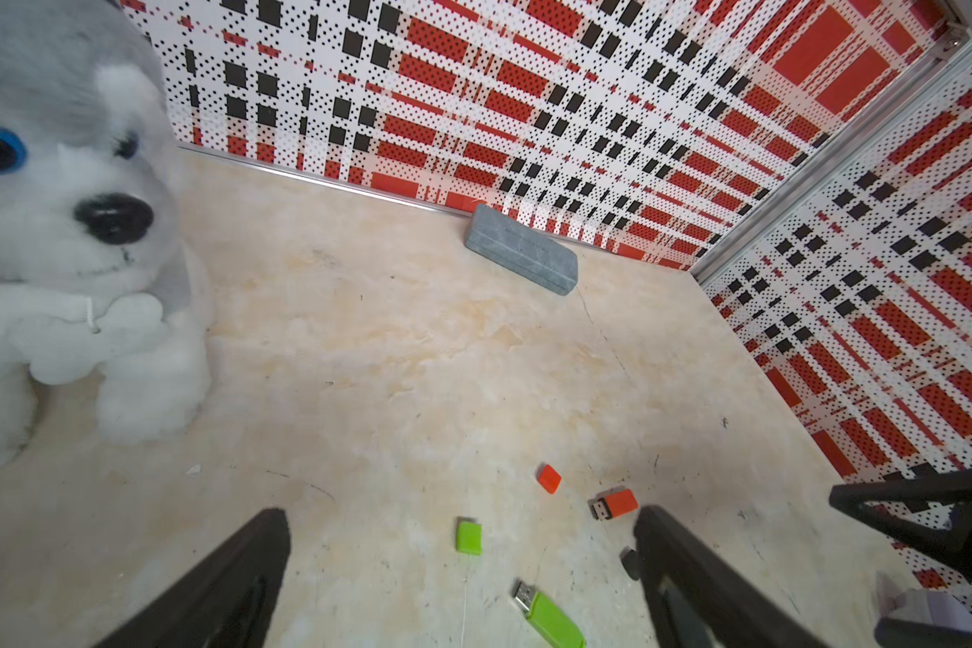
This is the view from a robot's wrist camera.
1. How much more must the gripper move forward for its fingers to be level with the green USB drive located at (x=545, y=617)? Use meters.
about 0.077 m
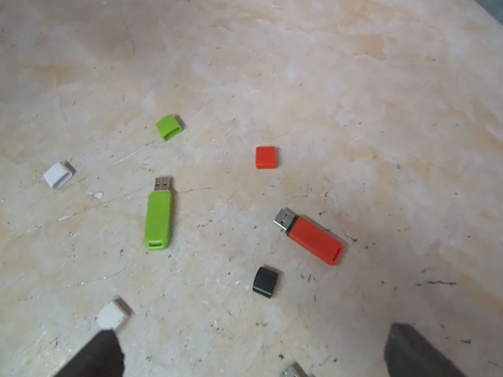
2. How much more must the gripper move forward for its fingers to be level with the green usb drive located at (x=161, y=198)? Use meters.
about 0.166 m
